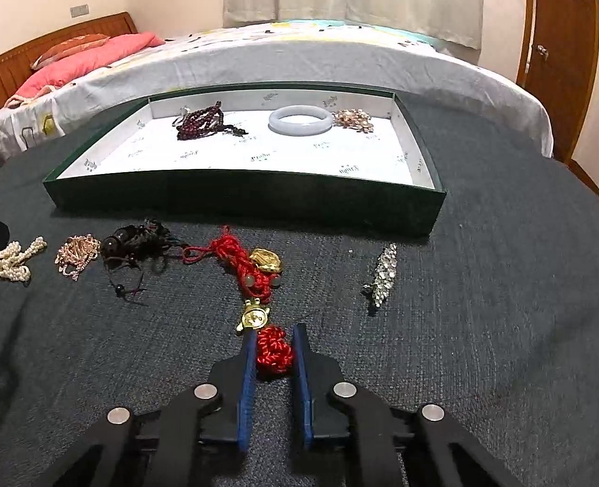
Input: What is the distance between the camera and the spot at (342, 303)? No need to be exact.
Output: Approx. 14 cm.
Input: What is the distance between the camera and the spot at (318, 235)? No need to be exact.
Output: Approx. 18 cm.
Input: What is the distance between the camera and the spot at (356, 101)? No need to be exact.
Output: Approx. 31 cm.
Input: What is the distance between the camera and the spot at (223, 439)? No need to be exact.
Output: Approx. 6 cm.
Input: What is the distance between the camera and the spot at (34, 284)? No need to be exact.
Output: Approx. 15 cm.
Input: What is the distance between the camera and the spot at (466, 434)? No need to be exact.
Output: Approx. 5 cm.
